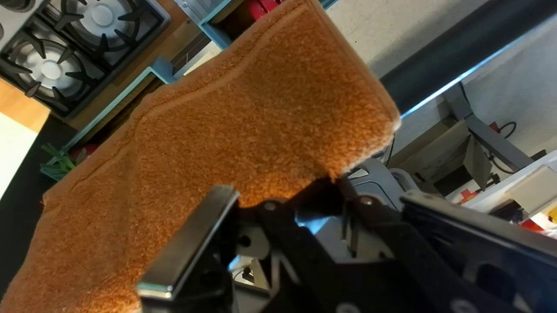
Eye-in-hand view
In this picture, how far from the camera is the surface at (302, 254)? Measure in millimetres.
91 mm
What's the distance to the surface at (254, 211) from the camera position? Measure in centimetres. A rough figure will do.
12 cm
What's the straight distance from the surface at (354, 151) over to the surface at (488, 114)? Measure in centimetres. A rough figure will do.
185 cm
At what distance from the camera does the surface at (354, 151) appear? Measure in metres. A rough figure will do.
0.15 m
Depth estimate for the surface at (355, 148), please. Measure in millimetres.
149 mm
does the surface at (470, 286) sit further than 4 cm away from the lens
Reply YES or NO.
YES
